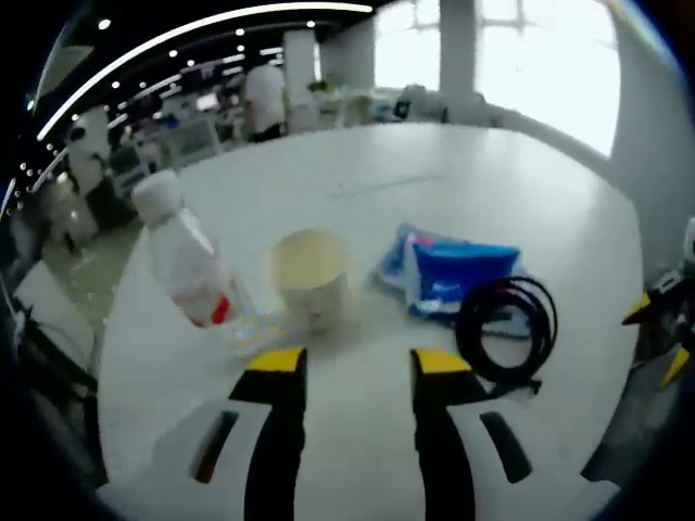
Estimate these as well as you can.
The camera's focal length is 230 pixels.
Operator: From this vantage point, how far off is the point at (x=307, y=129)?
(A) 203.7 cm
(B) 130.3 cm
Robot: (A)
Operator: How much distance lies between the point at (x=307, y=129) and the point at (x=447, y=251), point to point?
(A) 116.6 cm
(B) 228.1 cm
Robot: (B)
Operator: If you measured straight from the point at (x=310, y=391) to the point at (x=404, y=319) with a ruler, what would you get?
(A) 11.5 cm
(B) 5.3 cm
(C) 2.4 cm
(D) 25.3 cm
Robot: (A)
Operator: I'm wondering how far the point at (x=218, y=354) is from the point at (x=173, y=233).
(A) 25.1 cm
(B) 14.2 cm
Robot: (B)
